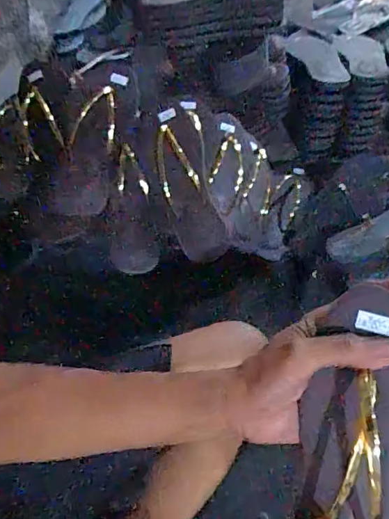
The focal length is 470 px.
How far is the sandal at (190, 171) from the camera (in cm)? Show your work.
Edges: (173, 106), (202, 262)
Physical size ≈ 23.4 cm
Size in the image = √((202 - 173)² + (262 - 106)²) = 159 px
Distance = focal length × physical size / size in the image = 470 × 23.4 / 159 = 69.2 cm
